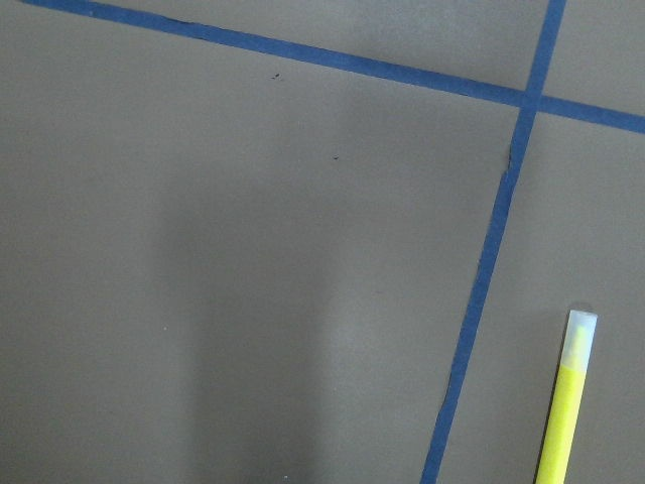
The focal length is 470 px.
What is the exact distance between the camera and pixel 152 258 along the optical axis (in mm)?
315

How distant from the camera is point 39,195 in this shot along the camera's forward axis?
318 mm

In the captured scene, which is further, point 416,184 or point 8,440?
point 8,440

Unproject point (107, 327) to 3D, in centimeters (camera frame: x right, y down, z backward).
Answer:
(-14.9, 6.0, -32.1)

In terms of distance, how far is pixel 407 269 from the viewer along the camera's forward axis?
0.303 m

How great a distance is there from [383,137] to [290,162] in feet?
0.203

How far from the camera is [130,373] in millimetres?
323

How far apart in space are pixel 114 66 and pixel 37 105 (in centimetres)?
6.0

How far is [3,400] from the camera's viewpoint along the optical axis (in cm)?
33.2

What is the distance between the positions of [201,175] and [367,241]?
11.8cm

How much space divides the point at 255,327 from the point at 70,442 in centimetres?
16.0

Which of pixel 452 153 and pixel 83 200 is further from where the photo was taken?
pixel 83 200

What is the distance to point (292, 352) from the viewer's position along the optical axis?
1.027 feet

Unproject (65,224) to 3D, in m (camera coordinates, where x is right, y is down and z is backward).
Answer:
(-0.177, -0.011, -0.318)

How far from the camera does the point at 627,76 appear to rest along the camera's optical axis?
284 millimetres

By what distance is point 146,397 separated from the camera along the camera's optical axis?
0.323 m

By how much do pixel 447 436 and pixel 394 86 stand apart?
0.231 m

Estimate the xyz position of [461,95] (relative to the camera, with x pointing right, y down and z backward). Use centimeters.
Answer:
(8.6, -9.1, -29.2)

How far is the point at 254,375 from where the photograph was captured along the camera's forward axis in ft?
1.038

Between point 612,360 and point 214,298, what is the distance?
10.31 inches
